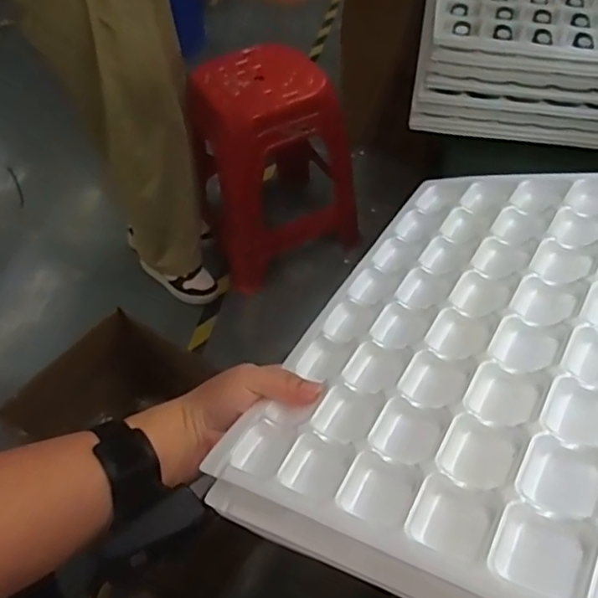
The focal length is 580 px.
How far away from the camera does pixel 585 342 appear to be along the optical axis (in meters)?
0.362

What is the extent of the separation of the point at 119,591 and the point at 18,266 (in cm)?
102.3

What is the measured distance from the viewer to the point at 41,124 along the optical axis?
1988 mm

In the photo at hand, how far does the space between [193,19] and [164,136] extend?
132.5 cm

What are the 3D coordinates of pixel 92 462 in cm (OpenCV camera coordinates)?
(-13.9, 11.0, 39.3)

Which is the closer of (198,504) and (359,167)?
(198,504)

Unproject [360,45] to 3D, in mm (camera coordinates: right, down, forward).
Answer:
(177, -728, 1678)

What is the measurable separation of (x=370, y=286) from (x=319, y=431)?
0.160 meters

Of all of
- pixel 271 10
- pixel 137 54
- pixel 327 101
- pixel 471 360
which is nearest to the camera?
pixel 471 360

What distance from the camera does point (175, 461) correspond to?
423 millimetres

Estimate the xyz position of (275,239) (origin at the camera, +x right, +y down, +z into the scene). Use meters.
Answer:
(-0.058, -0.148, 1.464)

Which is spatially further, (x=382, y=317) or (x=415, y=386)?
(x=382, y=317)

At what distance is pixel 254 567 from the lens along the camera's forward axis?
1.095 metres

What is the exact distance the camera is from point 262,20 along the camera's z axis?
240.3 centimetres

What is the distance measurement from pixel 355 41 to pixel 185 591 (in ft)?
4.785

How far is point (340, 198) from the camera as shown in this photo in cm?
147.0

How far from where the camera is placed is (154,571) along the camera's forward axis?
3.428 feet

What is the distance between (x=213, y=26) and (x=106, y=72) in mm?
1511

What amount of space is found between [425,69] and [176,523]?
1.722 feet

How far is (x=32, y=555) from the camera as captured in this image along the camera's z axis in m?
0.361

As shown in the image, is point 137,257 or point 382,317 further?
point 137,257

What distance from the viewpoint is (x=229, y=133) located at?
1.282 m

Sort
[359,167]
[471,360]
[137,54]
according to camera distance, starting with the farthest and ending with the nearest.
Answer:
[359,167] > [137,54] > [471,360]
